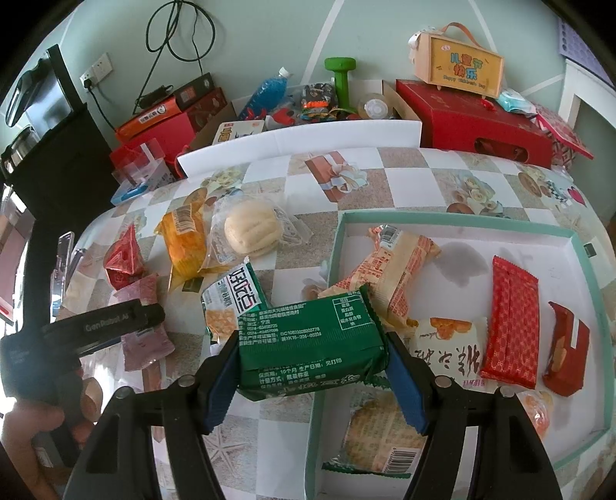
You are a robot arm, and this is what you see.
Q1. Estimate how far from the lens the surface at 446,333 is. (in centimetres) Return JSON.
A1. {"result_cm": 13.8}

Q2. Estimate how far from the lens the surface at 408,322 is. (in centimetres) Return JSON.
A2. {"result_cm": 15.2}

Q3. Estimate how far from the lens the surface at 366,310 is. (in centimetres) Return JSON.
A3. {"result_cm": 11.4}

Q4. Estimate how far from the lens the surface at 111,235 is. (in centimetres) Return JSON.
A4. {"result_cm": 30.6}

